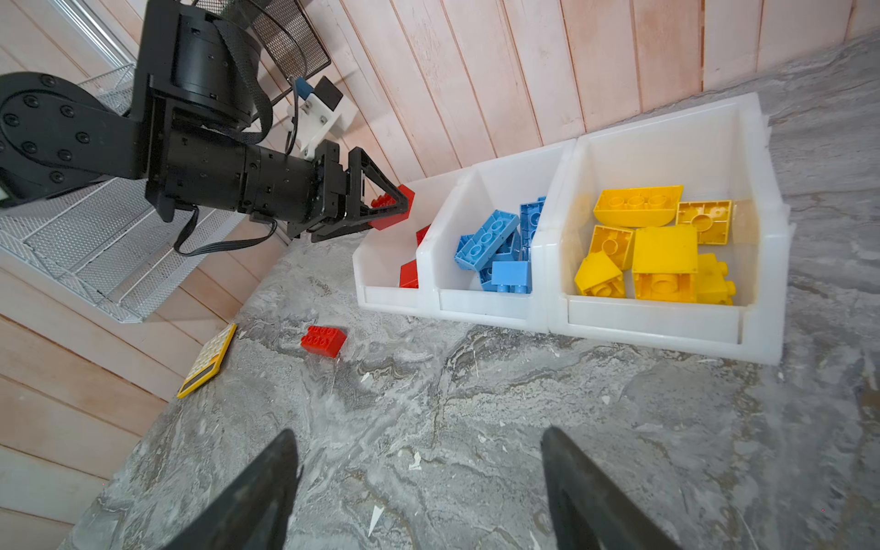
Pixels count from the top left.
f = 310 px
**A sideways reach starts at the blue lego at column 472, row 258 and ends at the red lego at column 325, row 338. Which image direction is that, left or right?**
left

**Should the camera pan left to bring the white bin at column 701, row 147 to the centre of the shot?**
no

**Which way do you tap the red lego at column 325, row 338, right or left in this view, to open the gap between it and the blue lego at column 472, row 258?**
left

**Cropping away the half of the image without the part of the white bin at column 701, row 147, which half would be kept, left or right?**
right

